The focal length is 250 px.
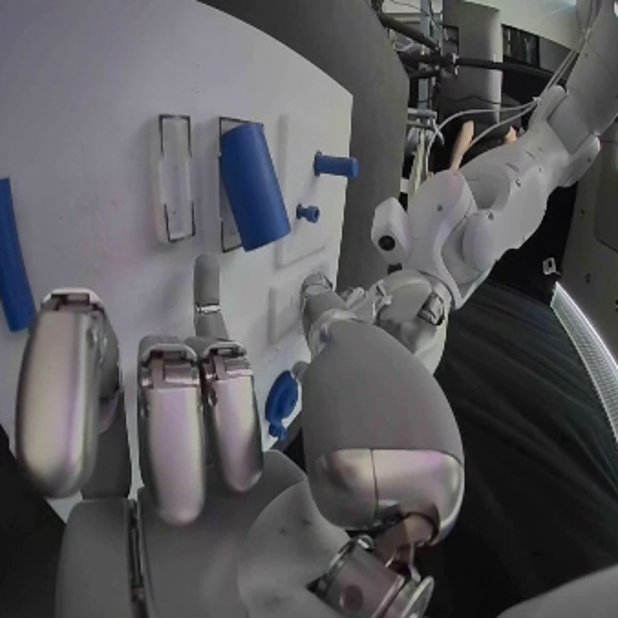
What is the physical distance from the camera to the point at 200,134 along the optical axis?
113 mm

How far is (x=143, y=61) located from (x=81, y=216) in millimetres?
73

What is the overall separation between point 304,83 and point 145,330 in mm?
218

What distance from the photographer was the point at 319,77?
0.700ft

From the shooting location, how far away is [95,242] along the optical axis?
8.9 cm

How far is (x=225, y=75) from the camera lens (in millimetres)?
127

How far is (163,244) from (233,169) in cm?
5.4

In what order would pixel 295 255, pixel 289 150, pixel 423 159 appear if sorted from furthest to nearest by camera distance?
pixel 423 159, pixel 295 255, pixel 289 150

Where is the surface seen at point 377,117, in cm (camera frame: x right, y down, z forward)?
(13.2, -27.1, 38.8)

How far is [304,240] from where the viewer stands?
0.25 m

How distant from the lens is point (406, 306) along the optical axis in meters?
0.24

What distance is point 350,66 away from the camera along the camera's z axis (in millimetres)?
271

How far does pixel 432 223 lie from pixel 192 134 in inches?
8.81

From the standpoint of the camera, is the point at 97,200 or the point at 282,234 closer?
the point at 97,200

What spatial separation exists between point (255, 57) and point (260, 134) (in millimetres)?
69

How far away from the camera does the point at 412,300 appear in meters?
0.24

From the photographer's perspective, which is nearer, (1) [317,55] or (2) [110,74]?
(2) [110,74]

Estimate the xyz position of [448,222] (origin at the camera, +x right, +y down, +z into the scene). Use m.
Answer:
(0.141, -0.068, 0.223)

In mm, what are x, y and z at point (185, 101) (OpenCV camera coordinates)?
(-67, -98, 110)

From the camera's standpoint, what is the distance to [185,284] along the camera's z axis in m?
0.14

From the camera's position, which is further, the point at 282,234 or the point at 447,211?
the point at 447,211

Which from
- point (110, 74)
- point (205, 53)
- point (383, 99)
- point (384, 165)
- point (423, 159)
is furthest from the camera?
point (423, 159)

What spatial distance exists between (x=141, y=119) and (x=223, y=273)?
0.334 feet
